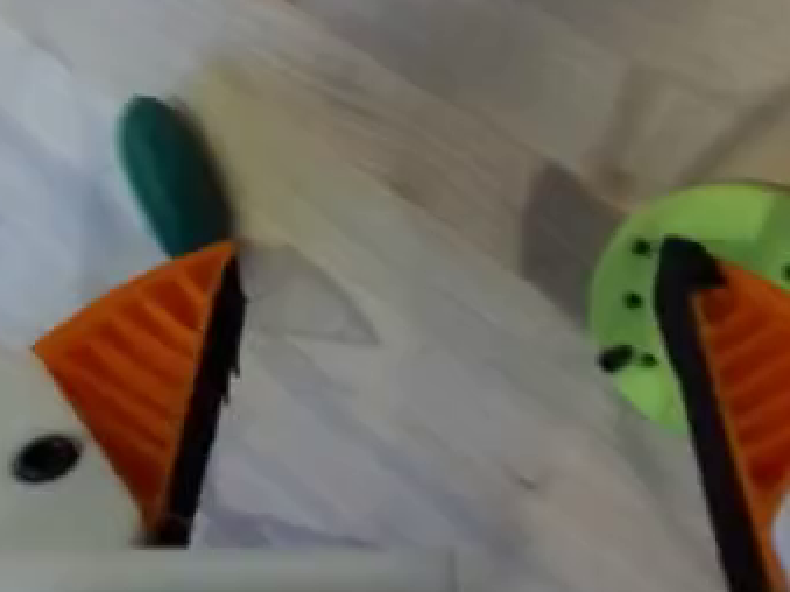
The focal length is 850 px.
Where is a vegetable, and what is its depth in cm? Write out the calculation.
Location: (168, 173)
Opposite edges: (131, 188), (211, 155)
Size in pixels = √((211 - 131)² + (188 - 155)²) = 87 px
Physical size ≈ 3.8 cm
Distance from the camera = focal length · physical size / size in pixels = 850 · 3.8 / 87 = 37.1 cm
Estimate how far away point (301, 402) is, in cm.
39.6
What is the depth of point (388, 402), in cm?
37.3
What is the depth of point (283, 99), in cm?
37.6
